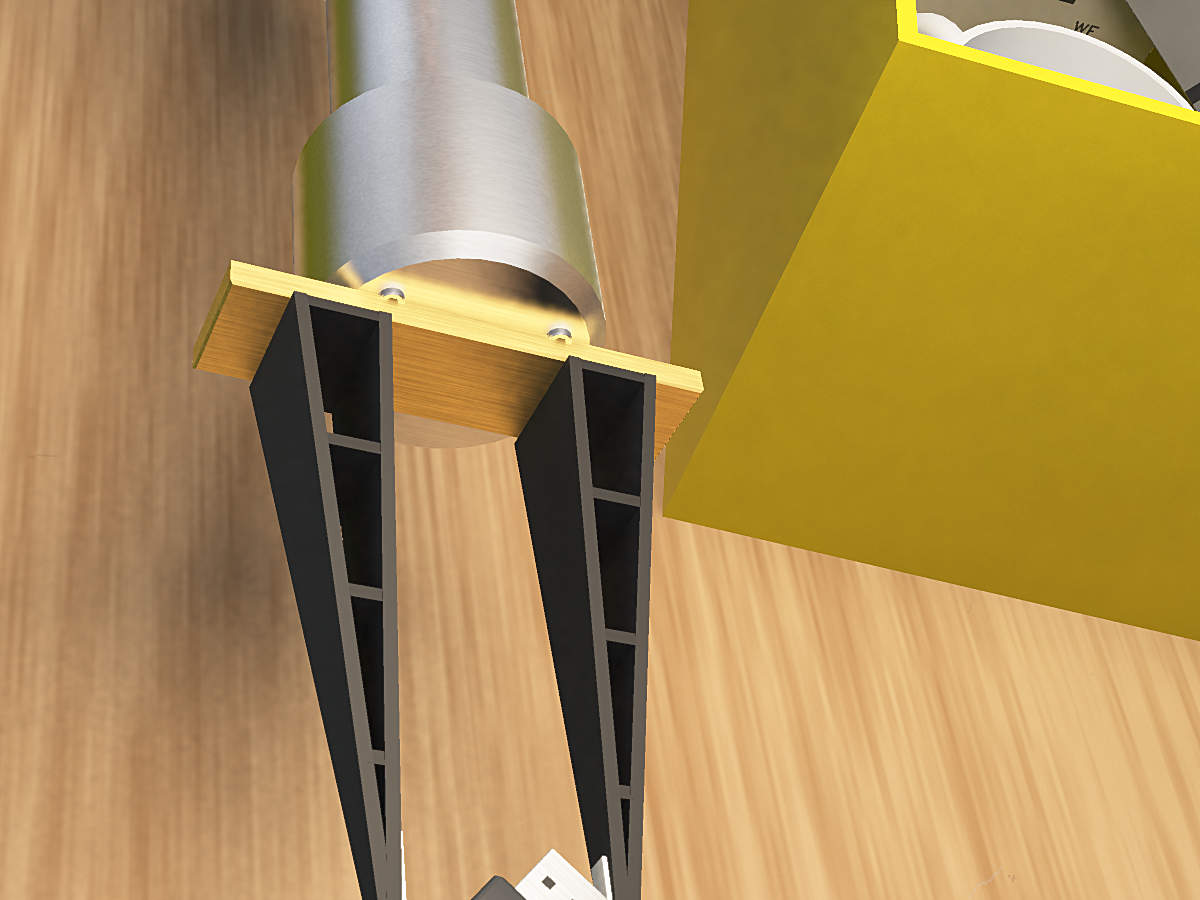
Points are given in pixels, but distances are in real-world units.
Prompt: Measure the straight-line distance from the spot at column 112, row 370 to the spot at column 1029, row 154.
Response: approx. 245mm

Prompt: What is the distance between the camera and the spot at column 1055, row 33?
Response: approx. 569mm

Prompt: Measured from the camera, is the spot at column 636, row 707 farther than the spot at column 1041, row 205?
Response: no

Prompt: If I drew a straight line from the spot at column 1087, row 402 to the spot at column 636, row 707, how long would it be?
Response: approx. 215mm

